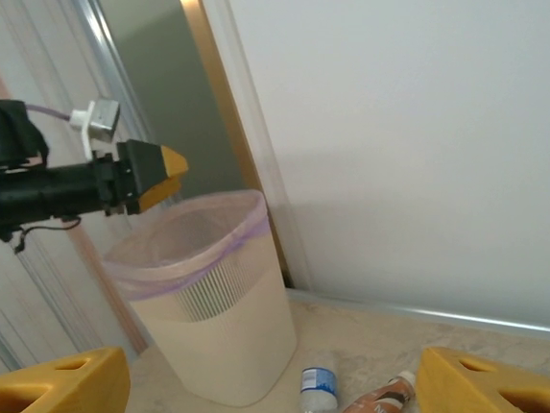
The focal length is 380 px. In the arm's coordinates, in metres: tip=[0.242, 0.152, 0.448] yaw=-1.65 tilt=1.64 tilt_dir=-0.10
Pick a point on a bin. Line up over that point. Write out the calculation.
Bin: at (198, 271)
Where the gripper would land: below the image
Gap right in the image ≈ -0.151 m
Gap up in the image ≈ 0.378 m
Image right, in the arm's axes = (cos(yaw), sin(yaw)) = (cos(-1.65), sin(-1.65)) = (-0.079, -0.997)
Image up, in the arm's axes = (-sin(yaw), cos(yaw)) = (0.997, -0.079)
Move = gap right × image right + gap up × image up = -0.151 × (-0.079, -0.997) + 0.378 × (0.997, -0.079) = (0.389, 0.121) m
Goal = tip + move = (0.242, 0.152) + (0.389, 0.121) = (0.631, 0.273) m
Length of the move = √(0.389² + 0.121²) = 0.407 m
Already lined up (within 0.02 m)? 0.407 ≥ 0.02, so no
